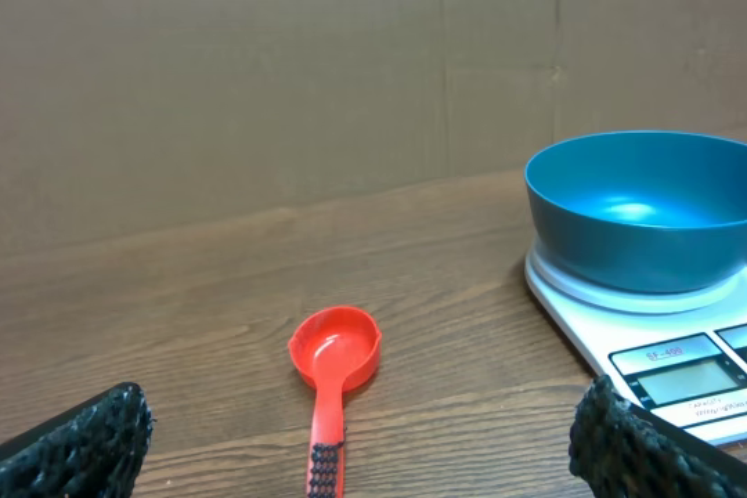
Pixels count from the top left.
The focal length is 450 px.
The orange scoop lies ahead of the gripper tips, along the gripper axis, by 20.0cm.
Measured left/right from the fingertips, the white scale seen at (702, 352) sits 20.5cm right.
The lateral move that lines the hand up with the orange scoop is 2.5cm left.
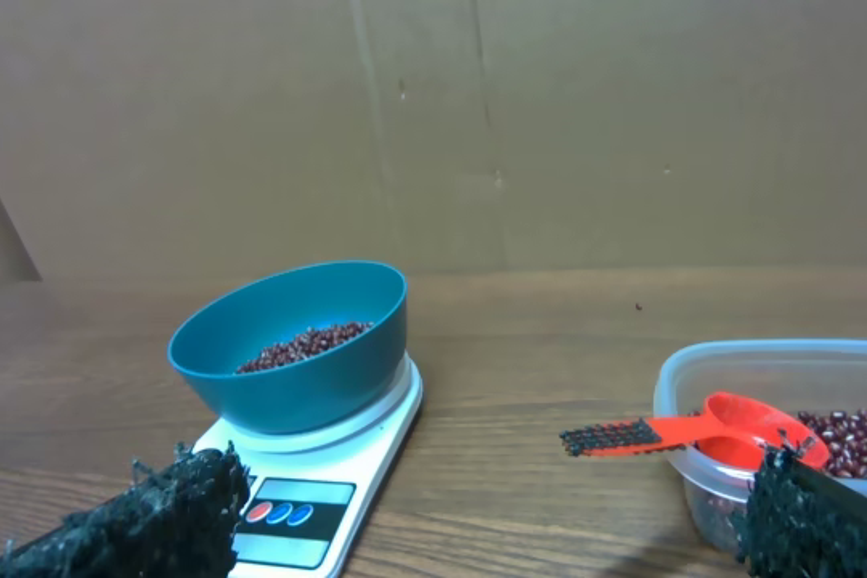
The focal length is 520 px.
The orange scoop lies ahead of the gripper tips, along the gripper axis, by 13.2cm.
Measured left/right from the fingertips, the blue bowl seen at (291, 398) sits 13.1cm left.
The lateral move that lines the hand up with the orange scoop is 11.6cm right.
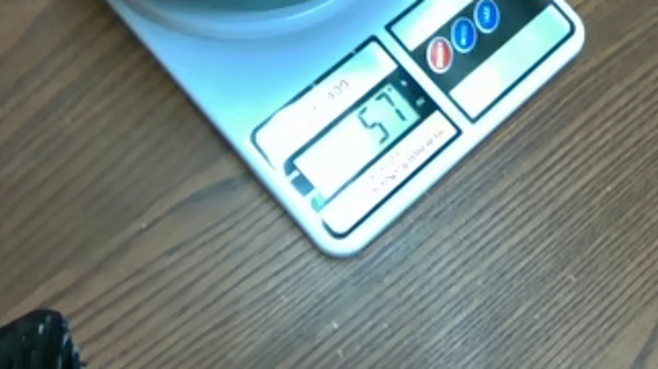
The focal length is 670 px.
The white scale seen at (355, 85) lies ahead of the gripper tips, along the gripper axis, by 18.1cm.
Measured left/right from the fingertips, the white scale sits 1.9cm left.
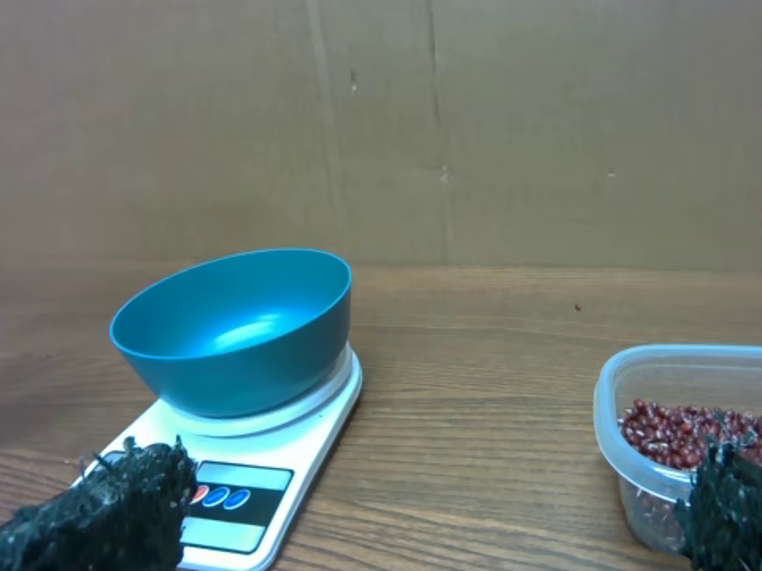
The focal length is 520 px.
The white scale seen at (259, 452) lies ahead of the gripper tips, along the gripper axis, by 18.7cm.
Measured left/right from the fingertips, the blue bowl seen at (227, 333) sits 18.8cm left.
